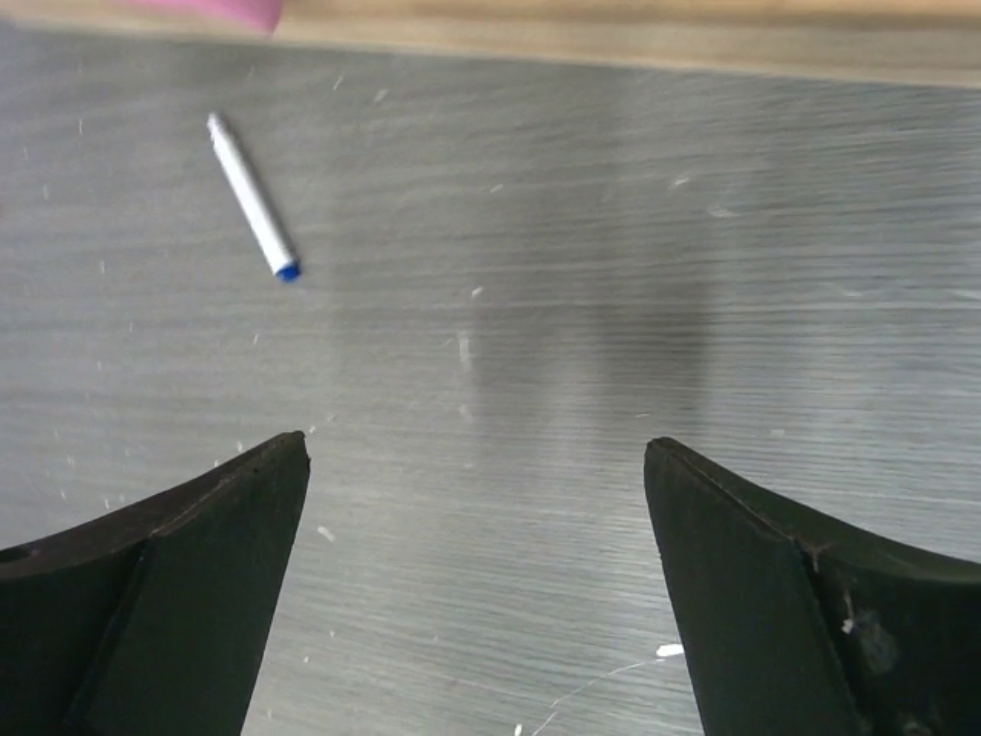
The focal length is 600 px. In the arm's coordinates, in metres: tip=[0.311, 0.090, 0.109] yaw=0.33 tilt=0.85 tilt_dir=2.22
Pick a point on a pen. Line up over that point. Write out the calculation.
Pen: at (264, 223)
Going straight down, the gripper lands at: (558, 401)
Error right in the image ≈ -0.133 m
Error up in the image ≈ 0.075 m
Image right, in the arm's axes = (cos(yaw), sin(yaw)) = (cos(0.33), sin(0.33)) = (0.946, 0.324)
Image up, in the arm's axes = (-sin(yaw), cos(yaw)) = (-0.324, 0.946)
Move = error right × image right + error up × image up = -0.133 × (0.946, 0.324) + 0.075 × (-0.324, 0.946) = (-0.150, 0.028) m
Target = tip + move = (0.311, 0.090) + (-0.150, 0.028) = (0.161, 0.118) m
Length of the move = √((-0.150)² + 0.028²) = 0.153 m
Lined up before moving (within 0.02 m)? 0.153 ≥ 0.02, so no
